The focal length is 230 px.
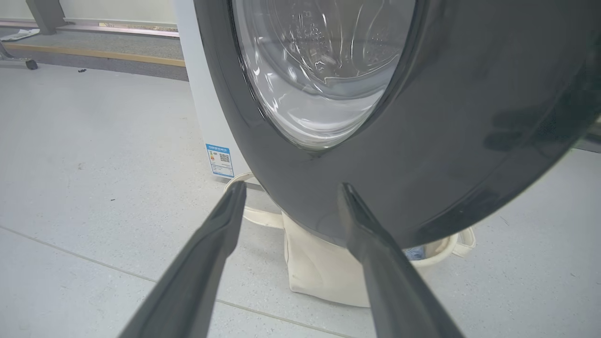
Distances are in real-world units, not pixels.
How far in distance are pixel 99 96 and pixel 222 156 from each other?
954mm

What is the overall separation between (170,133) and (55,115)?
1.837 feet

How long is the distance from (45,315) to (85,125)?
2.464ft

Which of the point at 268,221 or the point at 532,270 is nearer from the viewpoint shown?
the point at 268,221

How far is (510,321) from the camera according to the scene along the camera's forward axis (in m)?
0.456

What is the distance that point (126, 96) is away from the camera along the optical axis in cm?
109.2

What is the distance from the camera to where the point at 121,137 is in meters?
0.843

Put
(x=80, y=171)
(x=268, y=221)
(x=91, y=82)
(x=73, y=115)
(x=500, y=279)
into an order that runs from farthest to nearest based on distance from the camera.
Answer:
1. (x=91, y=82)
2. (x=73, y=115)
3. (x=80, y=171)
4. (x=500, y=279)
5. (x=268, y=221)

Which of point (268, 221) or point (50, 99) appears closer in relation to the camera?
point (268, 221)

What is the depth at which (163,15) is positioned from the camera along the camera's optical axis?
1.308 meters

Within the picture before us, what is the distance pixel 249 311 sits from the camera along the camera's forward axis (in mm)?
445

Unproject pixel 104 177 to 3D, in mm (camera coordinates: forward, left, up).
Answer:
(692, 592, -41)

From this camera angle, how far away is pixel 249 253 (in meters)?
0.532

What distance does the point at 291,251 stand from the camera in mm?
401

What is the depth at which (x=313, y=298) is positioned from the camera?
47.0 cm

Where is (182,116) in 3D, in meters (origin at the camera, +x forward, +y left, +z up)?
(0.984, 0.493, 0.201)

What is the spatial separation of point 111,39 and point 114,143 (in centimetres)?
93.4

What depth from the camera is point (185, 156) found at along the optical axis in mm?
783

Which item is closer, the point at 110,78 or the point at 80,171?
the point at 80,171

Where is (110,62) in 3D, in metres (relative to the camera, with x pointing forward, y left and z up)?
(1.258, 1.052, 0.572)

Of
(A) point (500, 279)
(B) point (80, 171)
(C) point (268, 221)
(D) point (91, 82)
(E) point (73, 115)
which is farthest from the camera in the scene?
(D) point (91, 82)

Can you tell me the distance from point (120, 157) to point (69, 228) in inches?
10.92

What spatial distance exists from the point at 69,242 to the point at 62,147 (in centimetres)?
46.3
